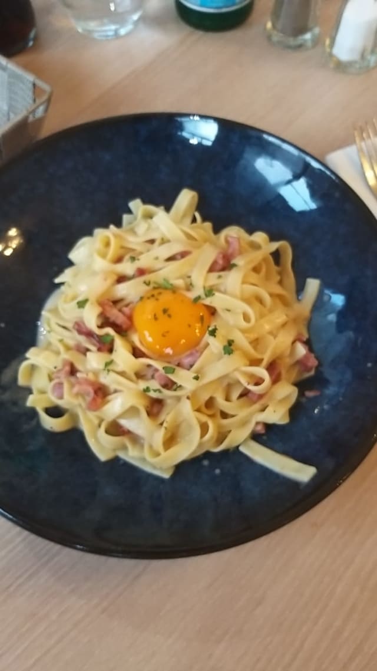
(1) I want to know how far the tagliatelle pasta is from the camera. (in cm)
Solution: approximately 54.5 centimeters
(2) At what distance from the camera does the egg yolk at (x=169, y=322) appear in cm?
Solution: approximately 54.1 centimeters
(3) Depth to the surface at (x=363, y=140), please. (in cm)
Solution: approximately 61.6 centimeters
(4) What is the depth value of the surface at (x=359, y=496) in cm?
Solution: approximately 51.7 centimeters
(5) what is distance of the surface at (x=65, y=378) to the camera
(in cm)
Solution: approximately 53.7 centimeters
